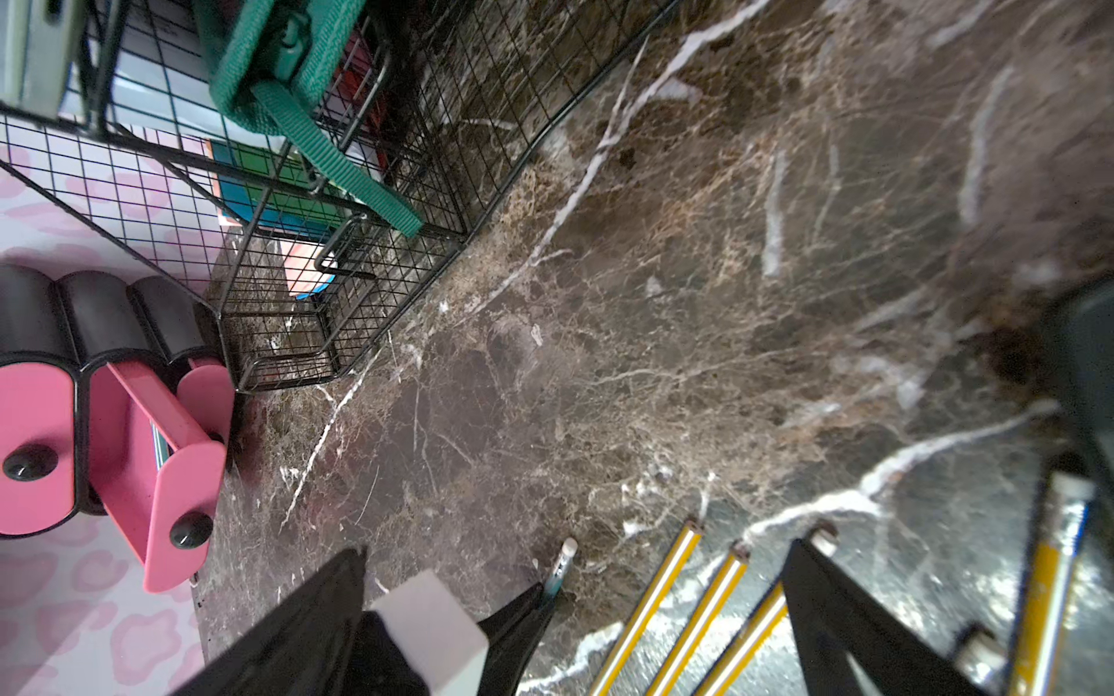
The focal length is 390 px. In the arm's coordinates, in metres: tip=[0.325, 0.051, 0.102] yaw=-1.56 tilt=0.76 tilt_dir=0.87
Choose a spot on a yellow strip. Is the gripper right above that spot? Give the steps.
Yellow strip: pixel (690, 535)
Where the gripper would land: (689, 476)
Gap right in the image ≈ 0.002 m
Gap up in the image ≈ -0.023 m
Image right, in the arm's axes = (cos(yaw), sin(yaw)) = (cos(-1.56), sin(-1.56)) = (0.011, -1.000)
Image up, in the arm's axes = (-sin(yaw), cos(yaw)) = (1.000, 0.011)
Move = gap right × image right + gap up × image up = 0.002 × (0.011, -1.000) + (-0.023) × (1.000, 0.011) = (-0.023, -0.002) m
Target = tip + move = (0.325, 0.051) + (-0.023, -0.002) = (0.302, 0.049) m
Distance to move = √((-0.023)² + (-0.002)²) = 0.023 m
Lined up (within 0.02 m)? 0.023 ≥ 0.02, so no
